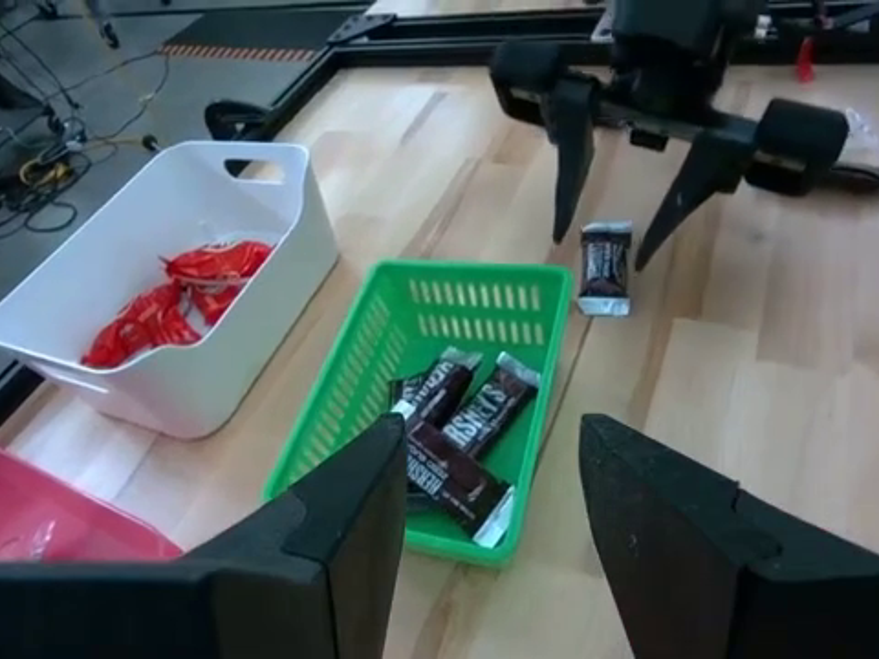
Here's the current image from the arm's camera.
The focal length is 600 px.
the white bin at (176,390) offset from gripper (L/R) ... 6.1 inches to the left.
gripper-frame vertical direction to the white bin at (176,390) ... Down.
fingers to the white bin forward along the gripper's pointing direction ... 7.7 inches.
